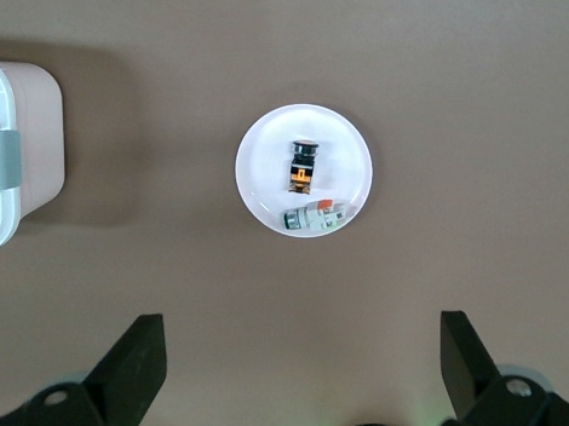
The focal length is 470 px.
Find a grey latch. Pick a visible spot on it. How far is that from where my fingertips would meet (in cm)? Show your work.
Where the fingertips would meet: at (302, 321), depth ≈ 16.4 cm
Grey latch: at (0, 145), depth ≈ 49.8 cm
Forward = object depth - fingertip depth = 49.8 - 16.4 = 33.4 cm
Right of the fingertips ≈ -34.6 cm
Down from the fingertips ≈ -6.5 cm
Straight-line distance = √(forward² + right² + down²) = √(33.4² + (-34.6)² + (-6.5)²) = 48.5 cm
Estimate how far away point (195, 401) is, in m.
0.731
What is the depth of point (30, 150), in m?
0.559
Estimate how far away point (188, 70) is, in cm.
63.0
